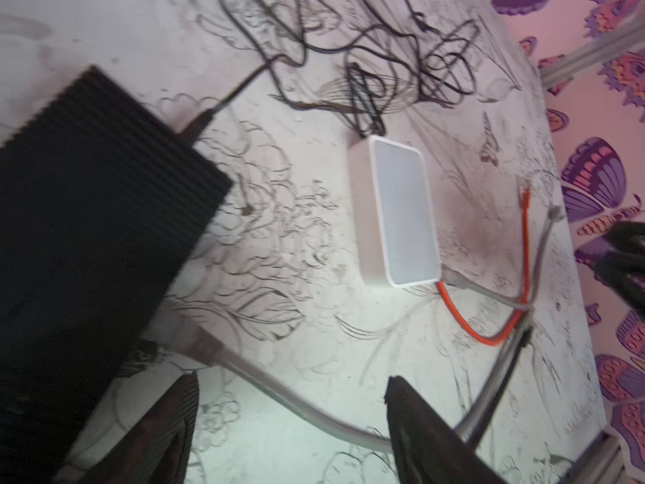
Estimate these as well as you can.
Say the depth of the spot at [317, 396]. Somewhere near 165 millimeters.
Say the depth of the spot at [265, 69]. Somewhere near 173 millimeters.
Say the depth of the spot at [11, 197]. Somewhere near 72 millimeters.
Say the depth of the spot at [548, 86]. Somewhere near 724 millimeters.
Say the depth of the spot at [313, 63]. Somewhere near 203 millimeters.
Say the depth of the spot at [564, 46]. Somewhere near 659 millimeters.
